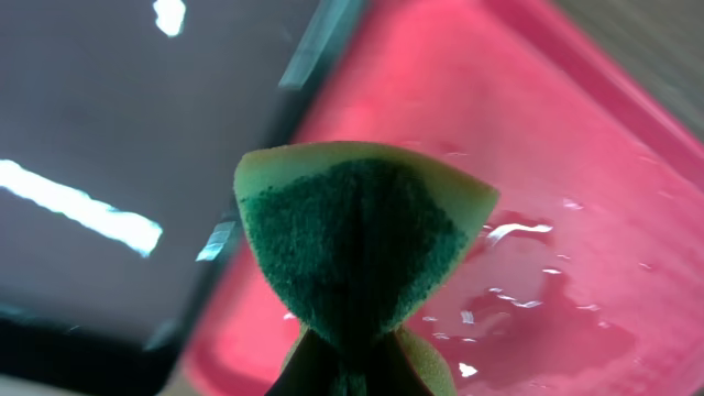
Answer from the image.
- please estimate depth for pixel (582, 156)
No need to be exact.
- 220mm
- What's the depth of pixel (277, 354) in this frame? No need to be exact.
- 246mm
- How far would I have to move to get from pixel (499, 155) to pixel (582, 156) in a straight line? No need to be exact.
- 56mm
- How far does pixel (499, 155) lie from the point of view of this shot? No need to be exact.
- 212mm
